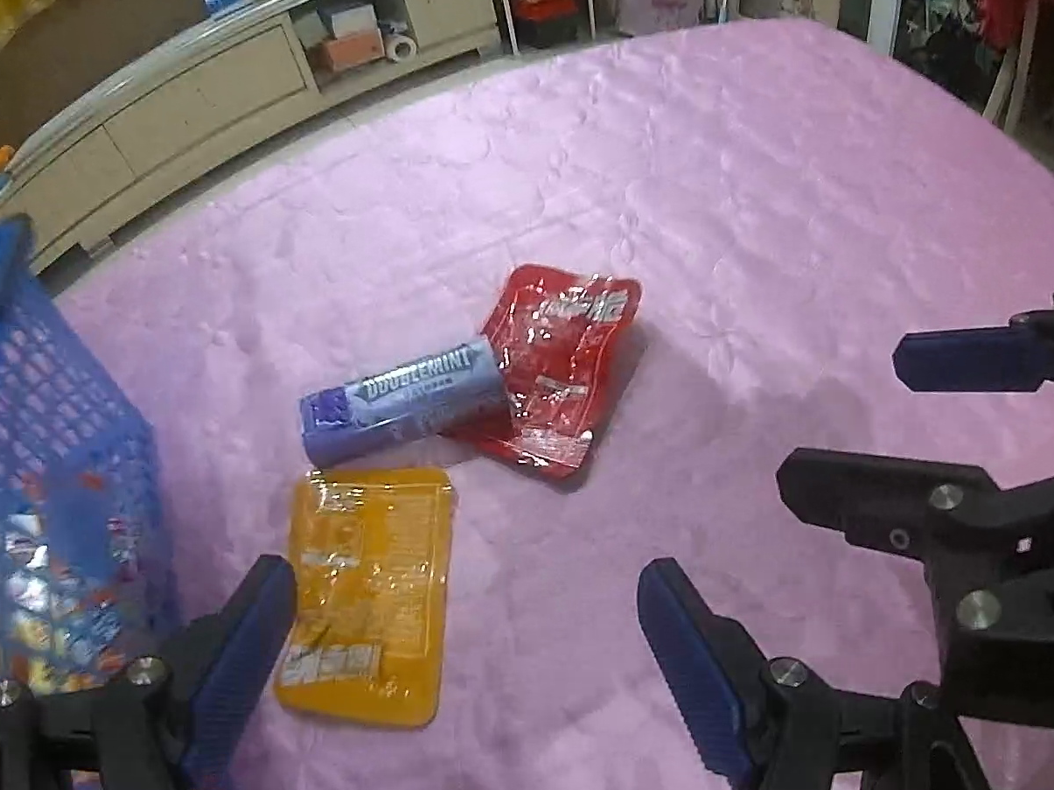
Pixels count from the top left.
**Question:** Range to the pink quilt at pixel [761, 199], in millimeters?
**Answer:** Around 226mm

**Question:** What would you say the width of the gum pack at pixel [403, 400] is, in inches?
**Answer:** Around 1.0in

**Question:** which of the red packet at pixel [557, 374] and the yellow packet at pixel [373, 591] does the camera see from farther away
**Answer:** The red packet

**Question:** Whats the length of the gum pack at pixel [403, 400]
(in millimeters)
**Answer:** Around 73mm

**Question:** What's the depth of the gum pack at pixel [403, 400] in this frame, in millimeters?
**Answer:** Around 182mm

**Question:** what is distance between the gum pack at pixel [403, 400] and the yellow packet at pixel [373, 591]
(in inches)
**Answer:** Around 2.5in

